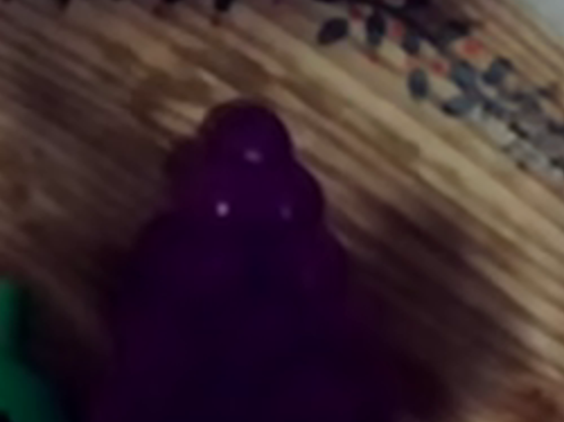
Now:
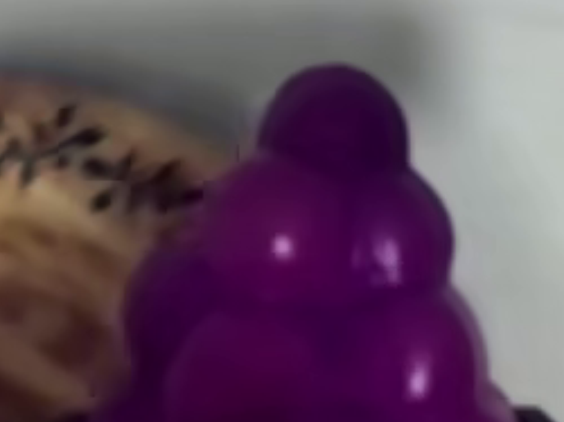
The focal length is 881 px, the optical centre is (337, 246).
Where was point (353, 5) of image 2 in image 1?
out of view
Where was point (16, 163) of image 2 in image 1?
out of view
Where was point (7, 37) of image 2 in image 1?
out of view
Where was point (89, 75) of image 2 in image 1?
out of view
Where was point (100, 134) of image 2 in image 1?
out of view
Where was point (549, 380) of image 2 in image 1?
out of view
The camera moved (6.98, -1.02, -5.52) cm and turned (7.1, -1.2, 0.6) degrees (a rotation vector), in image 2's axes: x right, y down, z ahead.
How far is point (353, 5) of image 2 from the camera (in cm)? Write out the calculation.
In image 1: out of view, so can't triangulate
Estimated depth ≈ 26.3 cm
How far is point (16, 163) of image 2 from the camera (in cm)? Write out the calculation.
In image 1: out of view, so can't triangulate
Estimated depth ≈ 24.5 cm
